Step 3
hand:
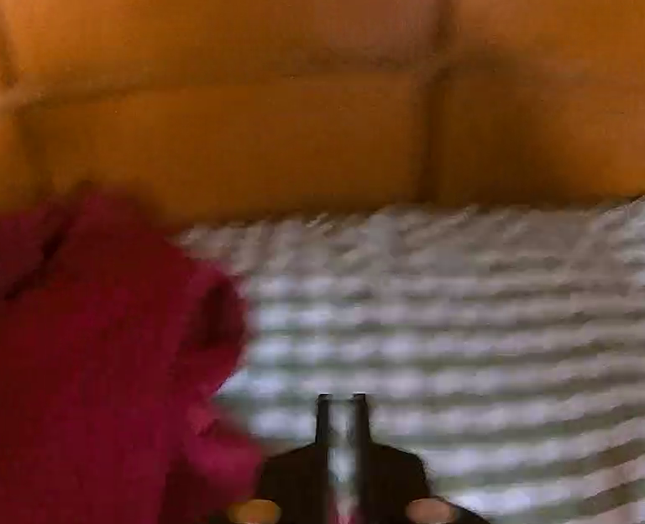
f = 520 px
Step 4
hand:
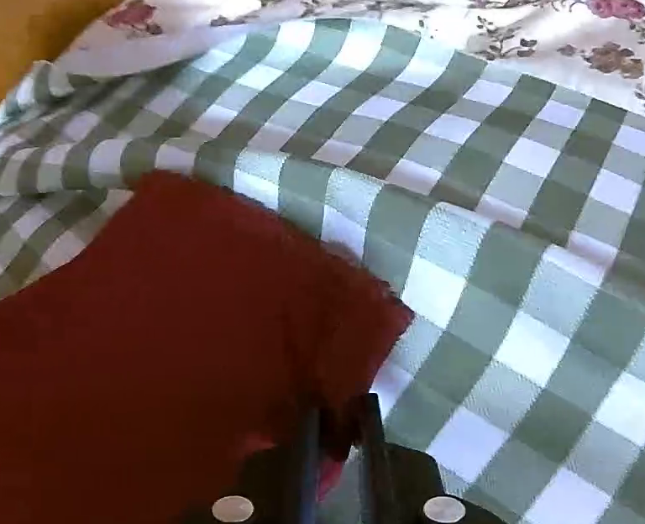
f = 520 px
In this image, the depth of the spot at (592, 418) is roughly 12 centimetres.
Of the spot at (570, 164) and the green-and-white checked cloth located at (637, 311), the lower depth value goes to the green-and-white checked cloth located at (637, 311).
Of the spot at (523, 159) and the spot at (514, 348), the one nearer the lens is the spot at (514, 348).
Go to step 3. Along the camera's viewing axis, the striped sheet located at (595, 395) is 28 centimetres out.
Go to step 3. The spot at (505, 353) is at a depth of 31 centimetres.
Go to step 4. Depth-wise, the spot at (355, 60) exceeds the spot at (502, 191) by 6 centimetres.
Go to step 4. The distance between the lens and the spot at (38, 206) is 22 centimetres.
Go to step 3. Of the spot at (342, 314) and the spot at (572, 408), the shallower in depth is the spot at (572, 408).
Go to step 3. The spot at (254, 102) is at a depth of 39 centimetres.
